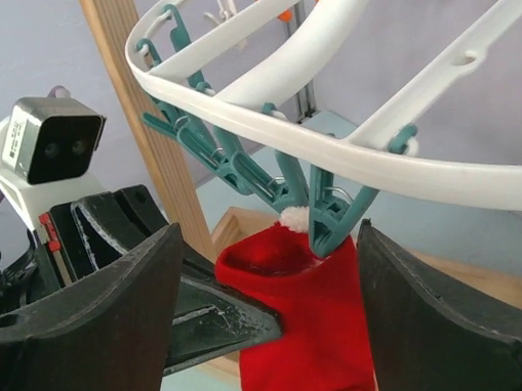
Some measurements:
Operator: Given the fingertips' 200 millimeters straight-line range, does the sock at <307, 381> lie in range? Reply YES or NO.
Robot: YES.
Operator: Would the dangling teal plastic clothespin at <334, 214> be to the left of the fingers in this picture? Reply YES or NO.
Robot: NO.
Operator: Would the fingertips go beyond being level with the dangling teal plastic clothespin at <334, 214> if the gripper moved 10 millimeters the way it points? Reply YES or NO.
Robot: NO.
